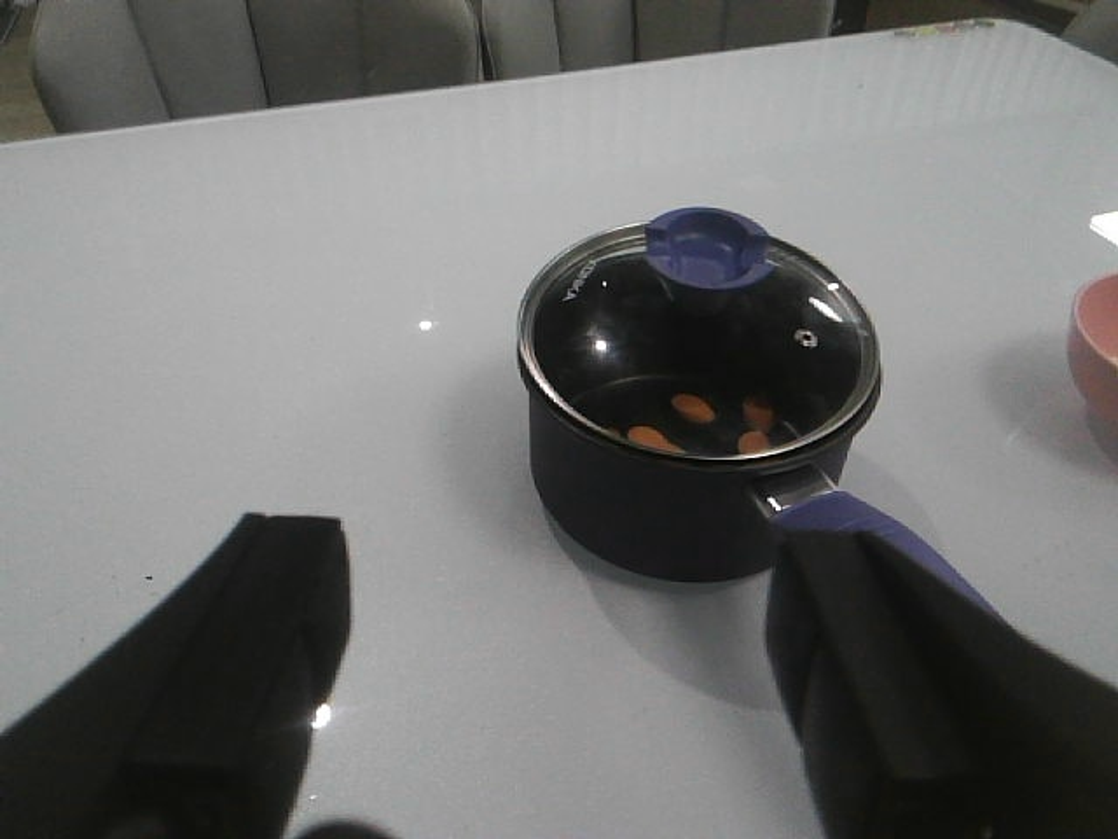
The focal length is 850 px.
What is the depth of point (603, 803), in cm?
33.9
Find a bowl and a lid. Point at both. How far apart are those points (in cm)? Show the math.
Bowl: at (1092, 357), depth ≈ 46.5 cm
Lid: at (696, 357), depth ≈ 46.6 cm
Gap in the image plane ≈ 21.3 cm
Depth gap = 46.6 − 46.5 = 0.1 cm
Total distance = √(gap in the image plane² + depth gap²) = √(21.3² + 0.1²) = 21.3 cm
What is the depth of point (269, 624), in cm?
8.8
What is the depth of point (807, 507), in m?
0.347
